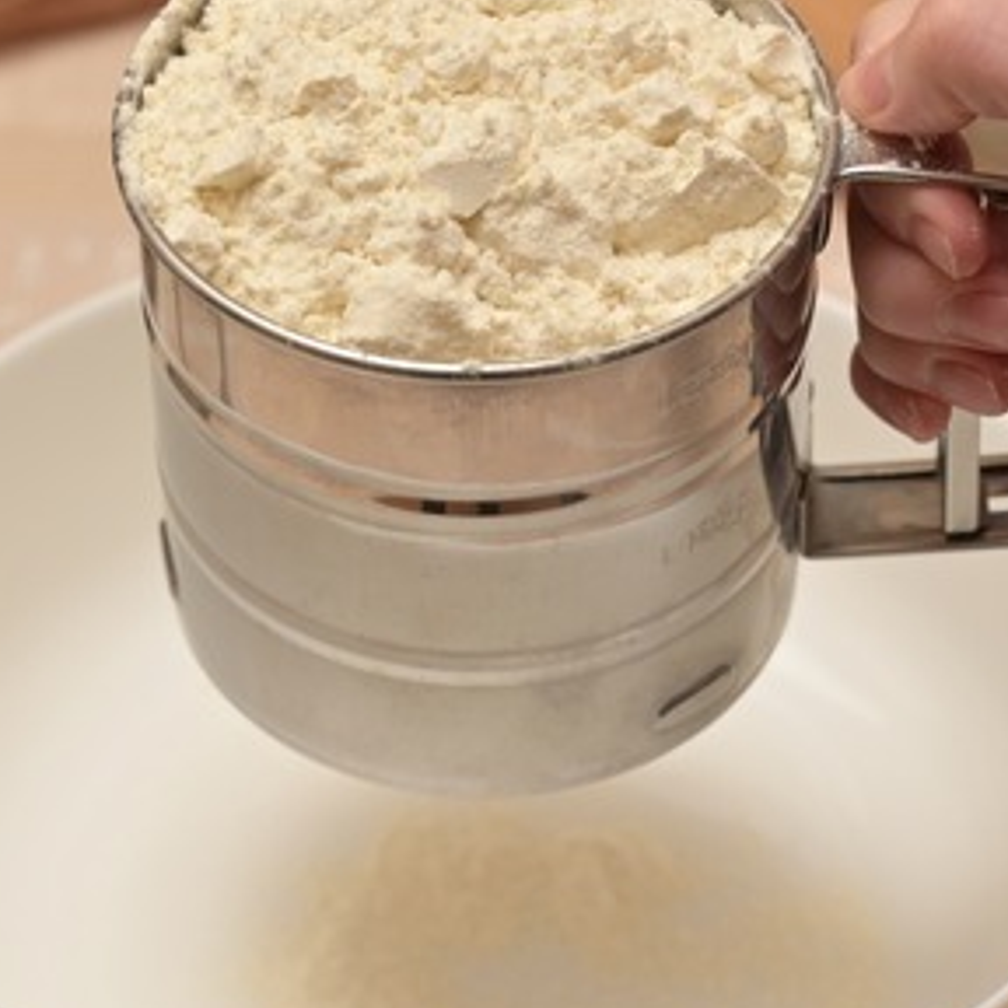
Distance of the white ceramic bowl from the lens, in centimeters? Approximately 80.9 cm.
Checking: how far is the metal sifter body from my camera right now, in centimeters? Approximately 69.5 cm.
